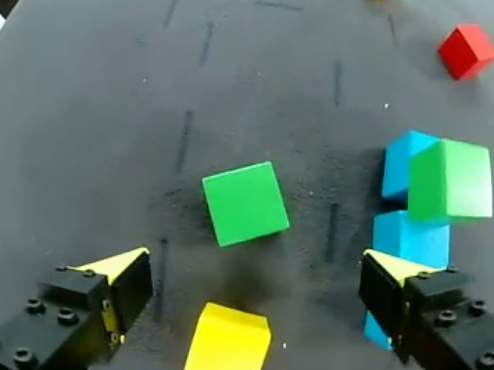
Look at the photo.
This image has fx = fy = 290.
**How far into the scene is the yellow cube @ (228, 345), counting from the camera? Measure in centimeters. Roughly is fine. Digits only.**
10

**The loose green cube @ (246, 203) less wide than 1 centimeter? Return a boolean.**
False

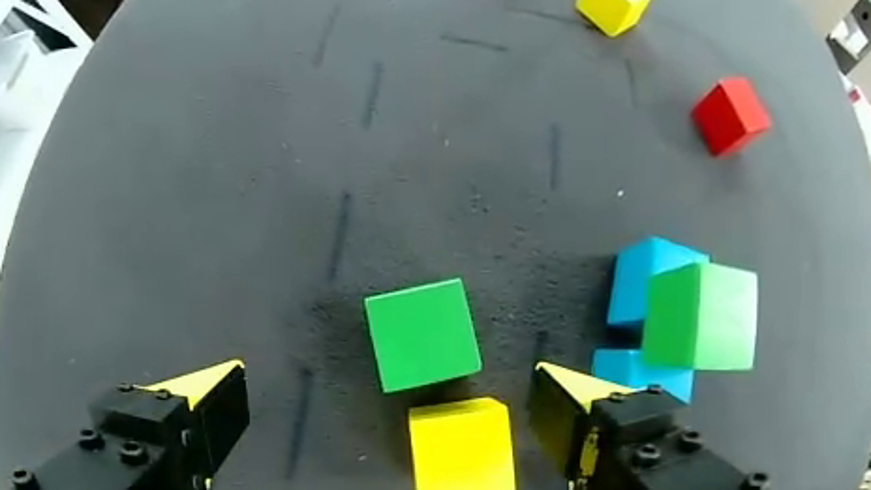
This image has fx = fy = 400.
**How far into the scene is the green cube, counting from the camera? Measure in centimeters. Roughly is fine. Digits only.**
11

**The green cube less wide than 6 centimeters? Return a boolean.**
True

